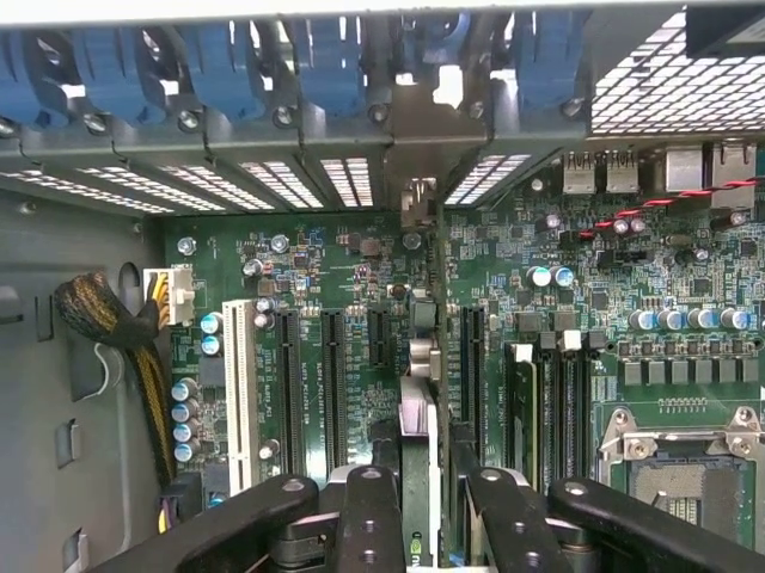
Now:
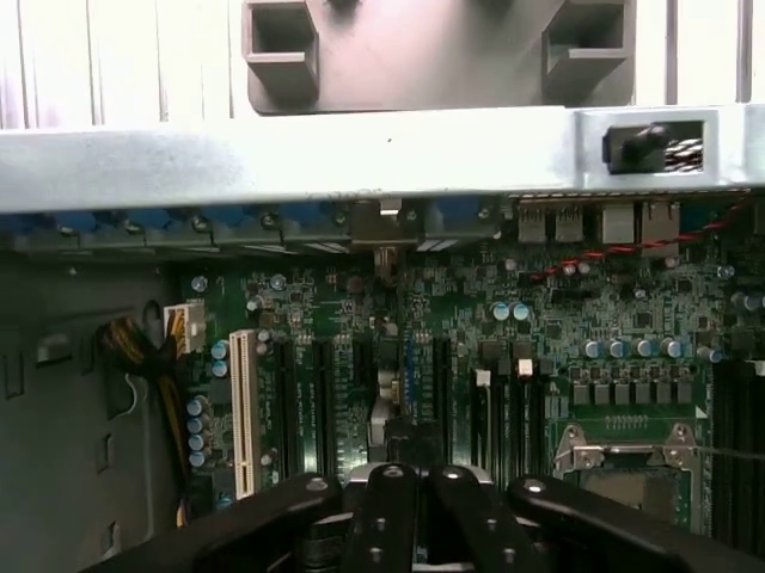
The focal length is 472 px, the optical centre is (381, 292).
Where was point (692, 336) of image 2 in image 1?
[757, 305]
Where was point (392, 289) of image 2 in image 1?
[416, 249]
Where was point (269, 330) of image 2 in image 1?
[269, 299]
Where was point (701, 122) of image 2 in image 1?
out of view
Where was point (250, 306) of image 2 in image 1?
[247, 270]
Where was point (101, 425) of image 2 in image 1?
[63, 408]
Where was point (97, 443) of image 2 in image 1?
[57, 430]
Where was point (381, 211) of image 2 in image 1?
[435, 100]
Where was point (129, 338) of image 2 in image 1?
[98, 296]
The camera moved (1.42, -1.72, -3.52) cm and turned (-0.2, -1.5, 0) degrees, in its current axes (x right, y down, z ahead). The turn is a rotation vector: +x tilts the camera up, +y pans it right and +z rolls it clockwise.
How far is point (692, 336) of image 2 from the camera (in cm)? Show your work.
Match in image 1: (757, 305)
Lens distortion: small
With the camera's turn undone = (757, 305) rotated by (0.2, 1.5, 0) degrees = (778, 304)
Parallax in x = 778 - 692 = 86 px
Pixels from centre = 778 - 381 = 397 px
Depth = (focal length * move right - pixels from centre * move ahead) / parallax = (472 * 1.42 - 397 * (-3.52)) / 86 = (670.24 - (-1397.44)) / 86 = 2067.68 / 86 = 24.0 cm
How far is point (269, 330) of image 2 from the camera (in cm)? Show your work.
Match in image 1: (269, 299)
Lens distortion: small
With the camera's turn undone = (269, 299) rotated by (0.2, 1.5, 0) degrees = (282, 297)
Parallax in y = 297 - 330 = -33 px
Pixels from centre = 297 - 292 = 5 px
Depth = (focal length * move down - pixels from centre * move ahead) / parallax = (472 * (-1.72) - 5 * (-3.52)) / (-33) = (-811.84 - (-17.6)) / (-33) = -794.24 / (-33) = 24.1 cm
